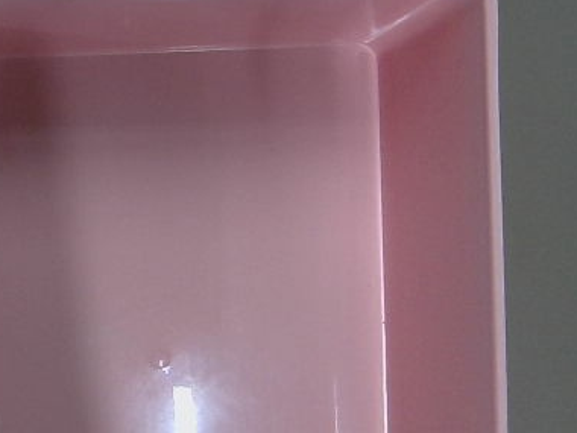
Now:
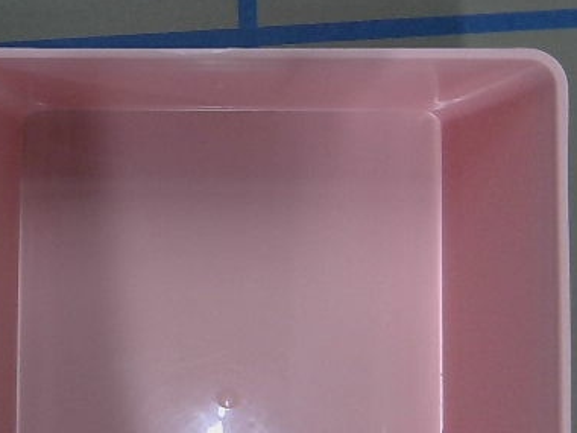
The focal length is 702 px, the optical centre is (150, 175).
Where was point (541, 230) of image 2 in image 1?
[475, 162]
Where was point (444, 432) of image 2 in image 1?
[389, 383]
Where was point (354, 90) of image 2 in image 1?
[278, 22]
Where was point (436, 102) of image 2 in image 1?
[370, 31]
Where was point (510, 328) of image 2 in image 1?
[448, 271]
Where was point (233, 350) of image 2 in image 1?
[165, 308]
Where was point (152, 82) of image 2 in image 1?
[54, 21]
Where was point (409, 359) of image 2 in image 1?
[351, 309]
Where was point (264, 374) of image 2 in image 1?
[200, 332]
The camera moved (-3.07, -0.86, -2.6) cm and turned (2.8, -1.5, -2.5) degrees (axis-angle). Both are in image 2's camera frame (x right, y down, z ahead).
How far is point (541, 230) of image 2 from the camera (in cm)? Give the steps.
In image 1: (475, 162)
Lens distortion: small
Corrected for the turn = (475, 162) rotated by (-2.8, 1.5, 2.5) degrees = (497, 211)
Shift in x = 497 − 541 = -44 px
Pixels from centre = 497 − 150 = 347 px
Depth = (focal length × move right − pixels from centre × move ahead) / shift = (702 × (-3.07) − 347 × (-2.6)) / (-44) = (-2155.14 − (-902.2)) / (-44) = -1252.94 / (-44) = 28.5 cm
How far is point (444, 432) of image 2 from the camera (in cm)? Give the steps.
In image 1: (389, 383)
Lens distortion: small
Corrected for the turn = (389, 383) rotated by (-2.8, 1.5, 2.5) degrees = (403, 434)
Shift in x = 403 − 444 = -41 px
Pixels from centre = 403 − 150 = 253 px
Depth = (focal length × move right − pixels from centre × move ahead) / shift = (702 × (-3.07) − 253 × (-2.6)) / (-41) = (-2155.14 − (-657.8)) / (-41) = -1497.34 / (-41) = 36.5 cm
